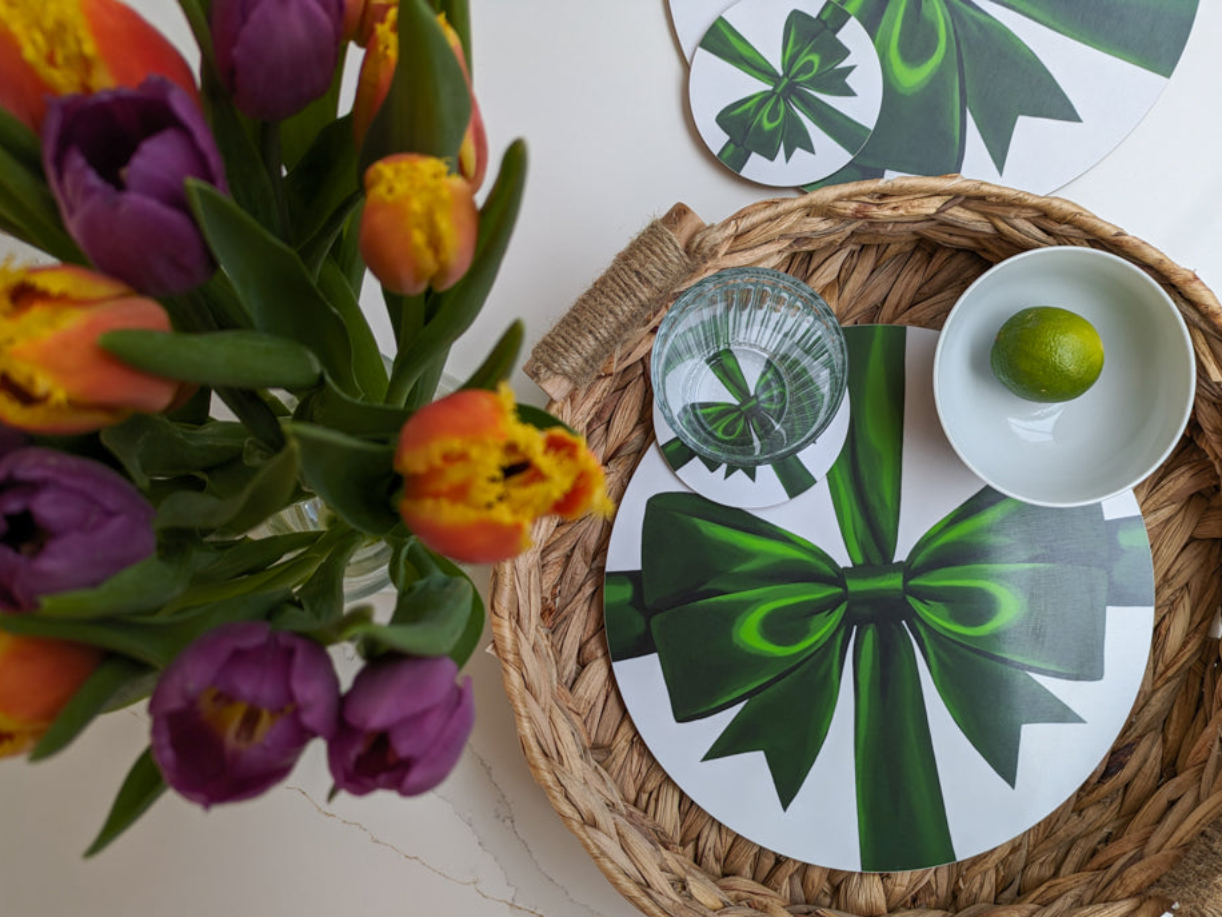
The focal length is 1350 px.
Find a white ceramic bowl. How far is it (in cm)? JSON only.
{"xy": [1089, 421], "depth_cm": 67.1}
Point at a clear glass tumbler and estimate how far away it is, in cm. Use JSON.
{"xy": [749, 366], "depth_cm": 69.6}
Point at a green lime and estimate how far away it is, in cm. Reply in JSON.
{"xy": [1047, 354], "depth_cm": 62.0}
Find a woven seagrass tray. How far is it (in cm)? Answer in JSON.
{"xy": [1161, 744], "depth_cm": 67.3}
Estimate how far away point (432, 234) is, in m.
0.386
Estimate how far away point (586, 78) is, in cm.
68.7
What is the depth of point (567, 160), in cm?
68.7
